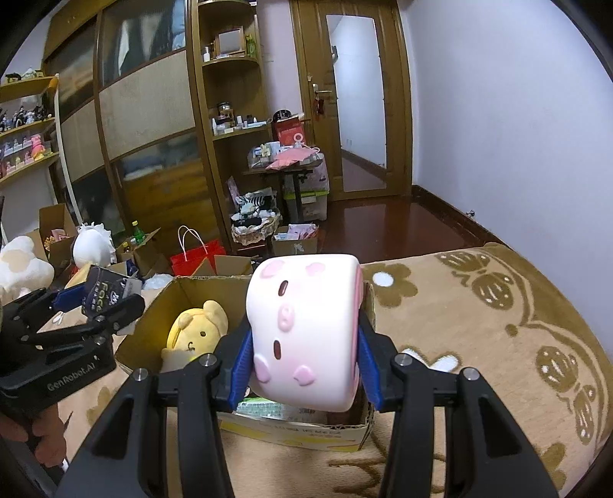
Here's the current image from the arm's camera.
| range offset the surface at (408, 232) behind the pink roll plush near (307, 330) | 139cm |
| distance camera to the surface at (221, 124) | 109cm |
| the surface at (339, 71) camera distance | 144cm |
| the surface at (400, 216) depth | 168cm |
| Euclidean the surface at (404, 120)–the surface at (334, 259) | 205cm |
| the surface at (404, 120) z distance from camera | 163cm |
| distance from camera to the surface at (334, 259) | 11cm |
